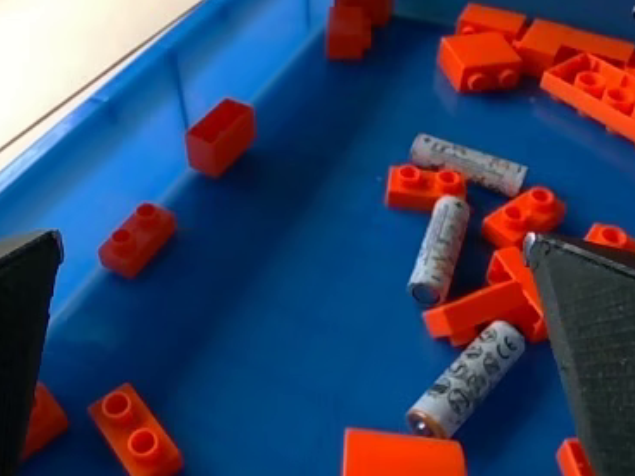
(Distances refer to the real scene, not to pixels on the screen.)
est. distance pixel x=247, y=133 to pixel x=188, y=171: 1.2 in
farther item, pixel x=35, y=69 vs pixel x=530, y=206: Pixel x=35, y=69
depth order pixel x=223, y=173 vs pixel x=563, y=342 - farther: Pixel x=223, y=173
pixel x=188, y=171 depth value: 11.6 in
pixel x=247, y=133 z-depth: 11.8 in
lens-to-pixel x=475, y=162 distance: 11.4 in
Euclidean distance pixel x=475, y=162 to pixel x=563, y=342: 7.9 in
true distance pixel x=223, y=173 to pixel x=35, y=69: 5.8 in
